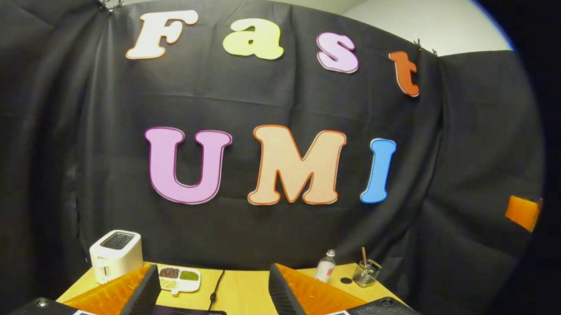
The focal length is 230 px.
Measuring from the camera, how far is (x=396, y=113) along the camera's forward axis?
3.019ft

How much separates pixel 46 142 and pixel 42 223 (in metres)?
0.320

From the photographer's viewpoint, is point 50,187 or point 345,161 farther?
point 345,161

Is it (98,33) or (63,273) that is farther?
(98,33)

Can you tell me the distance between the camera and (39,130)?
1.185 ft

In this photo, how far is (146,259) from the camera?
0.621 m

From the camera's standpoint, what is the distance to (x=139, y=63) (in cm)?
62.8

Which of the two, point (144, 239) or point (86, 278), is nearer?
point (86, 278)

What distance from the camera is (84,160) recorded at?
1.867 feet

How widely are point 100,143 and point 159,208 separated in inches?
13.91

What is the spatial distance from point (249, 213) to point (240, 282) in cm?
28.1

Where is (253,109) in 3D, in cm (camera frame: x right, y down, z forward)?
(-8.3, -17.8, 71.0)

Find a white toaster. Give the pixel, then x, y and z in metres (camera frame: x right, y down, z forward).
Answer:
(116, 254), at (-0.416, 0.299, 0.412)

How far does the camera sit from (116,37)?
600mm

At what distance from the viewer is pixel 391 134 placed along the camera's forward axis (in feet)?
2.964

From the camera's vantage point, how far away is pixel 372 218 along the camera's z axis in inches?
34.79

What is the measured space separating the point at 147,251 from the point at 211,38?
0.935m

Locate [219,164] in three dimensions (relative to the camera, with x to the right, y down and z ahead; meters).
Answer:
(-0.192, 0.025, 0.679)
